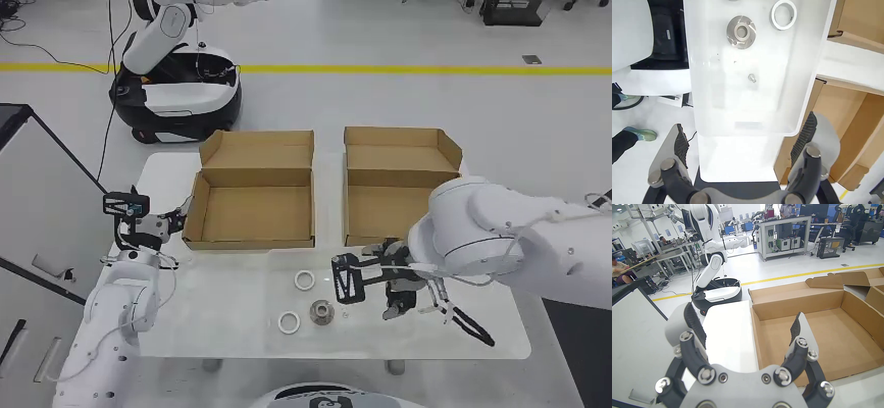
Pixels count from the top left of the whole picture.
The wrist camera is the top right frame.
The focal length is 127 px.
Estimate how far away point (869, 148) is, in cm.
47.8
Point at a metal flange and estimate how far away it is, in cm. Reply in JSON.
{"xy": [741, 32], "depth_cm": 22.7}
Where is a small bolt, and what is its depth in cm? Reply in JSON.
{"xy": [751, 78], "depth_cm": 28.7}
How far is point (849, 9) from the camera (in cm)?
23.3
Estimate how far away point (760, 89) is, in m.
0.30
